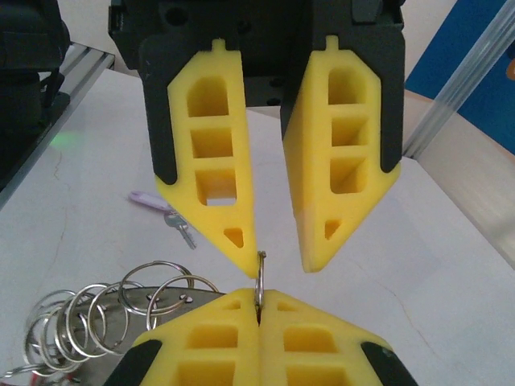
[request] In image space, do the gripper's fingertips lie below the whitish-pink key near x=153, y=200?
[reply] Yes
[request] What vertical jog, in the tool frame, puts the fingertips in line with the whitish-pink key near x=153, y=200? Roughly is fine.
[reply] 9 cm down
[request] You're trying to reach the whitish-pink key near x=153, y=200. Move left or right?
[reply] Left
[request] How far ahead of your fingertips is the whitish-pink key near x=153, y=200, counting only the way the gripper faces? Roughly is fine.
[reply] 23 cm
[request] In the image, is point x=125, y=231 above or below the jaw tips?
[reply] Above
